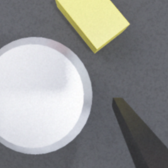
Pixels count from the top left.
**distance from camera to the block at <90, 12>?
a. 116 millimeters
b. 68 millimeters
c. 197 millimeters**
c

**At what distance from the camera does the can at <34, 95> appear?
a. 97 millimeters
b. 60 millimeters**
a

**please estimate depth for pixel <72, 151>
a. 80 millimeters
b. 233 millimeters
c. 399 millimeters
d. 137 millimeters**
b

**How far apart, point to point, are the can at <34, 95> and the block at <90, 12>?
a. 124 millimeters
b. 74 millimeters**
a

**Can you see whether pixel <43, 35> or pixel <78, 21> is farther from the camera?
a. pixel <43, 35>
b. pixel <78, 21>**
a

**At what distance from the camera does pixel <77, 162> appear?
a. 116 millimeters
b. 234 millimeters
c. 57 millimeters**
b

